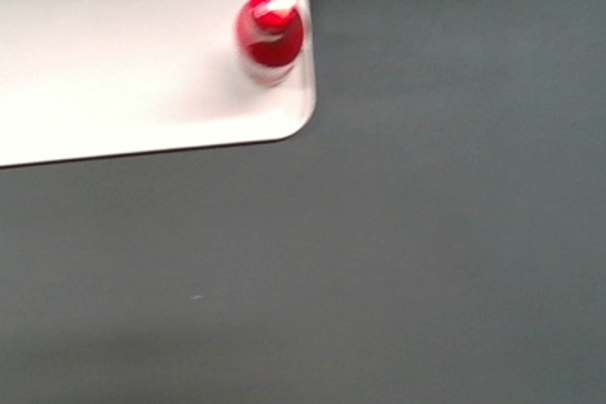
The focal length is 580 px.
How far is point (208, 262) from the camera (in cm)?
55.2
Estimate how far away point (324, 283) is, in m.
0.55
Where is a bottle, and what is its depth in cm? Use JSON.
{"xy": [271, 29], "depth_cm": 42.4}
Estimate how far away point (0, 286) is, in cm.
56.3
